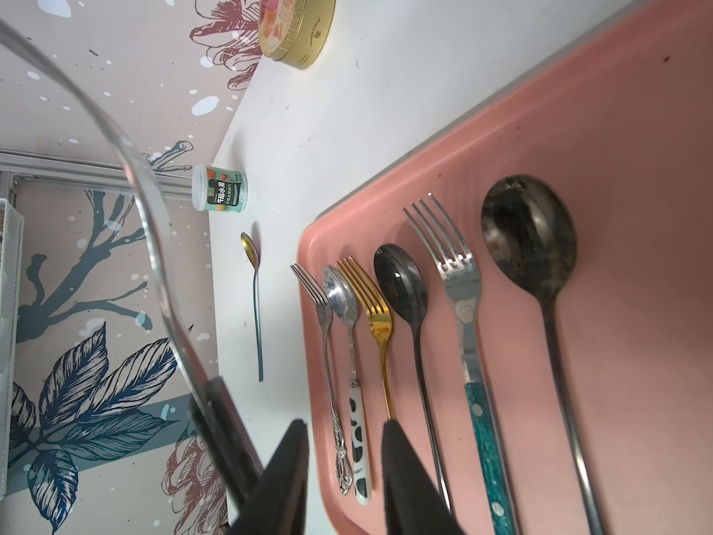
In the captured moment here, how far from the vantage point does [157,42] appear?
0.417 meters

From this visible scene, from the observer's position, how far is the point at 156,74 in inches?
18.09

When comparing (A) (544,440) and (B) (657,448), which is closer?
(B) (657,448)

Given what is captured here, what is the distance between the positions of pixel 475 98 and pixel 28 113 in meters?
0.704

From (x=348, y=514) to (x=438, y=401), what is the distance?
0.536 feet

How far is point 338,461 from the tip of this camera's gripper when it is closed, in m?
0.225

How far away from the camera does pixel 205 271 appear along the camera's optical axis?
742 mm

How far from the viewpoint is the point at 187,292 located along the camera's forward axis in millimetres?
706

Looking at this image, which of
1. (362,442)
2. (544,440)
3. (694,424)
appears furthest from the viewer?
(362,442)

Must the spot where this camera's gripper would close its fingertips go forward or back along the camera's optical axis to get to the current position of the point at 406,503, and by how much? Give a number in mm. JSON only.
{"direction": "back", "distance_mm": 30}

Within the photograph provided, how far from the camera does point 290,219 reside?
1.207 ft

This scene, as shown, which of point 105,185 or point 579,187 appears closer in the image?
point 579,187

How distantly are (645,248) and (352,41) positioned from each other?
0.864ft

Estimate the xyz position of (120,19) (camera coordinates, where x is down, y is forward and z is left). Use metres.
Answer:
(-0.309, 0.382, 0.317)

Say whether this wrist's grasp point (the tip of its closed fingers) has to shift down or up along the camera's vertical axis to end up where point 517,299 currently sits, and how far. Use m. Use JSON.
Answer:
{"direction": "up", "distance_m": 0.034}

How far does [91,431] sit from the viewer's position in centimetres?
55.0

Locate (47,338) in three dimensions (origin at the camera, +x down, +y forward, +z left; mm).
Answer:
(125, 539, 588)

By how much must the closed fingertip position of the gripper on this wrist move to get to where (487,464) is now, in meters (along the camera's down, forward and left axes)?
(0.049, 0.071, -0.075)

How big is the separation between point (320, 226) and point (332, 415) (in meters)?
0.175

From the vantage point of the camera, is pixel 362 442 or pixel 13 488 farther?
pixel 13 488

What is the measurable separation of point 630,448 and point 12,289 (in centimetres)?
79.0

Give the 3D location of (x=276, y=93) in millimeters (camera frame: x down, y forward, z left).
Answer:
(-219, 399, 110)

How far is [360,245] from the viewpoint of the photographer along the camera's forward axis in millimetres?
259

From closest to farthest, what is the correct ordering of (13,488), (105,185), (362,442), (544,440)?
1. (544,440)
2. (362,442)
3. (13,488)
4. (105,185)

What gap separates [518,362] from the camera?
0.532 ft

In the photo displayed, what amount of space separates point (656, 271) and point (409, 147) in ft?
0.493

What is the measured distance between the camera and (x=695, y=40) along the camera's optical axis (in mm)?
114
